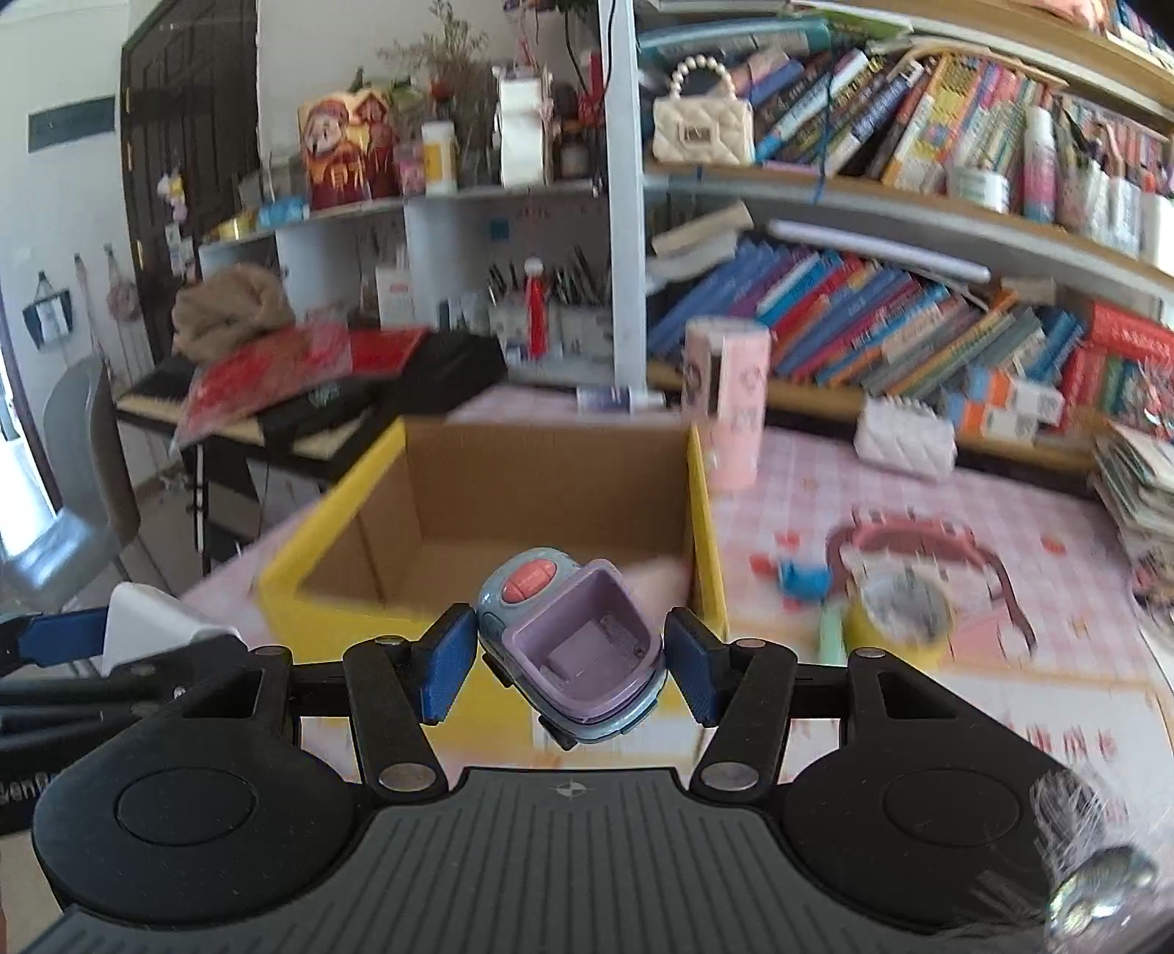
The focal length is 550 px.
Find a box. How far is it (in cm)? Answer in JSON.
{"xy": [442, 501], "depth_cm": 46.1}
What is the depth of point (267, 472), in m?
1.368
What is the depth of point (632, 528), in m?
0.448
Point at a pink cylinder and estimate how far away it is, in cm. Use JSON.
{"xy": [727, 352], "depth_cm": 46.1}
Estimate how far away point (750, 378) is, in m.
0.477
